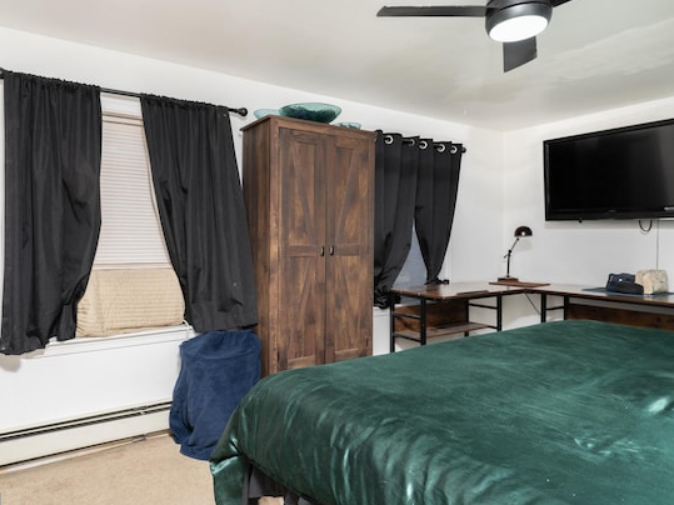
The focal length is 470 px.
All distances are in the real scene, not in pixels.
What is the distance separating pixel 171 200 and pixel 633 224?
380 centimetres

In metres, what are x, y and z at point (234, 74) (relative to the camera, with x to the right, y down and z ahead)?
(-0.73, -1.27, 3.33)

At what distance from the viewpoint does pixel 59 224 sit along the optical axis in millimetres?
2620

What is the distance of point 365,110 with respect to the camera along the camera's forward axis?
4.10 m

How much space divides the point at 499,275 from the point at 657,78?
2.33 meters

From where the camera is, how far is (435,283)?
176 inches

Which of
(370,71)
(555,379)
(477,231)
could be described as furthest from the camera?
(477,231)

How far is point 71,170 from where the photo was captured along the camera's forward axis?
8.73 feet

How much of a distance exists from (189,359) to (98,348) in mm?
578

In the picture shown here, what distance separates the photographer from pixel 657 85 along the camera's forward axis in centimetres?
368

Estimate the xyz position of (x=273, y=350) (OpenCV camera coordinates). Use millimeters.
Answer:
(-425, 650, 3107)

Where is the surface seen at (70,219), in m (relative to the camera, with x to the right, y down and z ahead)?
(-1.57, -0.20, 2.70)

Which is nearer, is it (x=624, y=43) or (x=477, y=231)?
(x=624, y=43)

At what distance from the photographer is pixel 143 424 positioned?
9.73 feet

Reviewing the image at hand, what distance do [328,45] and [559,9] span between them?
124 cm

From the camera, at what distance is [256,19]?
2.49 metres

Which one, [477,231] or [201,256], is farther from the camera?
[477,231]

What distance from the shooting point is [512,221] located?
5140mm

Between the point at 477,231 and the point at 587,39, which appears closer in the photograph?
the point at 587,39

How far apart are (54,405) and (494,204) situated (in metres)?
4.36

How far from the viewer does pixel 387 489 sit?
1.10m

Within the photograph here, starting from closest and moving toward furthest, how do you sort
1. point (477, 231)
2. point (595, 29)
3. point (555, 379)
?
point (555, 379), point (595, 29), point (477, 231)

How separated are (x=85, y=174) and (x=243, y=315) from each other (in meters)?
1.30
